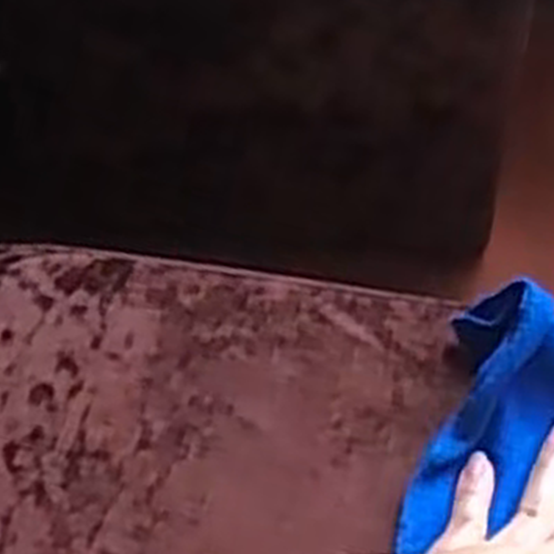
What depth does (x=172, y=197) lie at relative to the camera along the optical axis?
97.6 centimetres

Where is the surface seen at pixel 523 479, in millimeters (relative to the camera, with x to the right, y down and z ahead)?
(91, 75, 451)

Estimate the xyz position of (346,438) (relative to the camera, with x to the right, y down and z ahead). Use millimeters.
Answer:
(27, 62, 470)

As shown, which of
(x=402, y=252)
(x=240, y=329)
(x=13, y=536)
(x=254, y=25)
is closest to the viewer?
(x=13, y=536)

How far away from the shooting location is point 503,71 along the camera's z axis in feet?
2.972

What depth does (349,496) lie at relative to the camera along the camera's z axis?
45.3 cm

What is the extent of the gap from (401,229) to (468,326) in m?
0.480

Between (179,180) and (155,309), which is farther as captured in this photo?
(179,180)

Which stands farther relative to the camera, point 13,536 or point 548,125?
point 548,125

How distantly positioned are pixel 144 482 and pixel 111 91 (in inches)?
21.58

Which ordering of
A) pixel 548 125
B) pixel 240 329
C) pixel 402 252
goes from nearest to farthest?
pixel 240 329 < pixel 402 252 < pixel 548 125

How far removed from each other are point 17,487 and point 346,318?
15.1 centimetres

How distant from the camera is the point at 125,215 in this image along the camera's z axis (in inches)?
38.79

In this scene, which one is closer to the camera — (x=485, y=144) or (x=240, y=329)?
(x=240, y=329)

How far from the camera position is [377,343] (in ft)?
1.649

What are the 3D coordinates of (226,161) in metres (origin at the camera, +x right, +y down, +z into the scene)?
(-0.040, -0.091, 0.955)

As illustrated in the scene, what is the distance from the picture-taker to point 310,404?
1.576 ft

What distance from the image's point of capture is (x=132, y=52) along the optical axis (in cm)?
92.9

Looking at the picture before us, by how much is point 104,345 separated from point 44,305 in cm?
3.5

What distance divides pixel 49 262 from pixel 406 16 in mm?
433

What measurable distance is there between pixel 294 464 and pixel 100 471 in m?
0.072

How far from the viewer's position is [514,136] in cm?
109.9

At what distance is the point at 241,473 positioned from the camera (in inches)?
17.99
